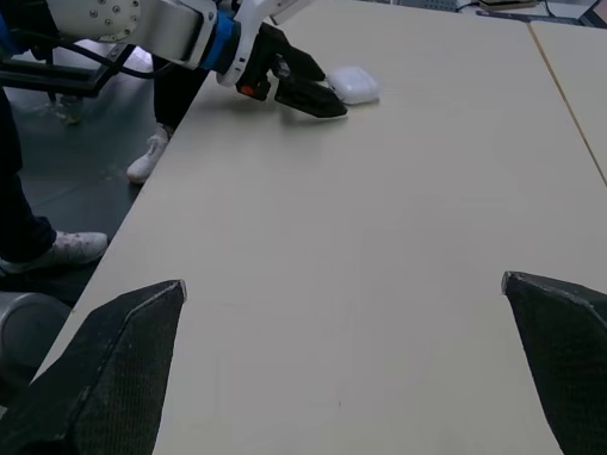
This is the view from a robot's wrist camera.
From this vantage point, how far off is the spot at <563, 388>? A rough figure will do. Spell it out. eight centimetres
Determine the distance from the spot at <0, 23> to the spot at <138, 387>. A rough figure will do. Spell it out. thirty-seven centimetres
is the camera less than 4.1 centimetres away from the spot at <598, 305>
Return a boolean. false
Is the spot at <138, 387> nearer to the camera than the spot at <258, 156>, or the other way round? the spot at <138, 387>
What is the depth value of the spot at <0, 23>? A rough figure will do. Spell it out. thirty-four centimetres
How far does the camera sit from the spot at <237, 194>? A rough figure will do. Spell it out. thirty-seven centimetres
